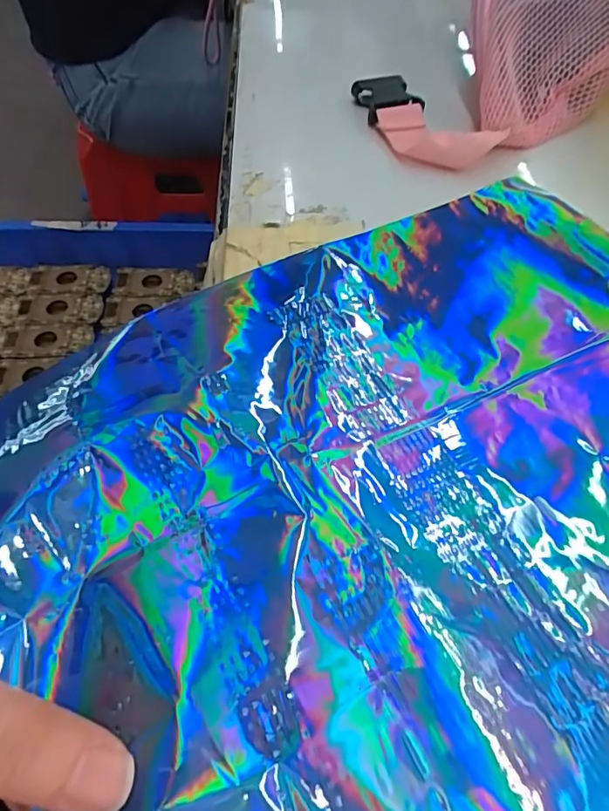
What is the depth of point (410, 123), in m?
0.305
